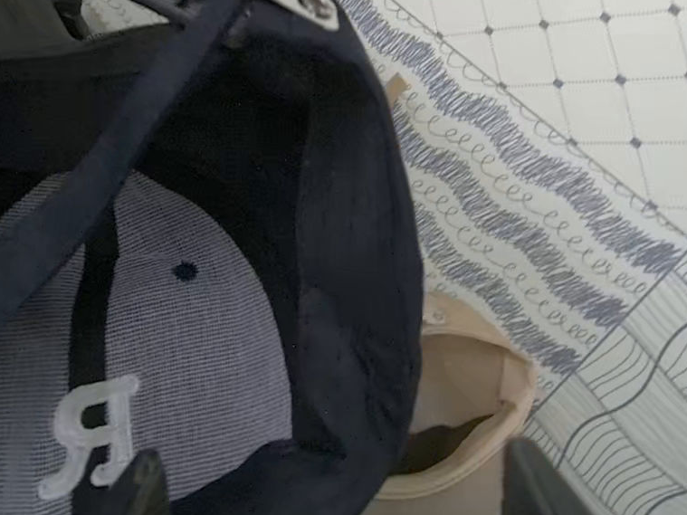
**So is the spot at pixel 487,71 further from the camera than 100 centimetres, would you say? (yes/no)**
No.

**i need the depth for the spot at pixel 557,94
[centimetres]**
I'd say 46.1 centimetres.

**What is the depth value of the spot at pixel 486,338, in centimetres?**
Looks like 44.9 centimetres.

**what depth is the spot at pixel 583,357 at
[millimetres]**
I'd say 509 millimetres.

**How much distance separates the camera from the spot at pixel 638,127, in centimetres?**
It's roughly 43.7 centimetres from the lens.

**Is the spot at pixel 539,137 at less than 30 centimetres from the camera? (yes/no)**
No.

